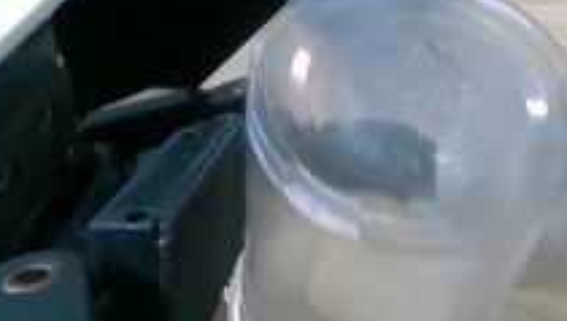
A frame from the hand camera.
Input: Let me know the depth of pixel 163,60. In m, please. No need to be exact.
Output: 1.12 m
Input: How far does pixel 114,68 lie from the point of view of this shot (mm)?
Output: 1076 mm
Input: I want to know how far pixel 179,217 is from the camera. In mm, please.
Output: 76 mm
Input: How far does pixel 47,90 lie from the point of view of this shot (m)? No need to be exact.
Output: 0.16 m
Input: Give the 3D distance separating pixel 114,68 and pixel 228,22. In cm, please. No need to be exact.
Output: 24 cm
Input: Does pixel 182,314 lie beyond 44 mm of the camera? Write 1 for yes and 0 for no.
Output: 1
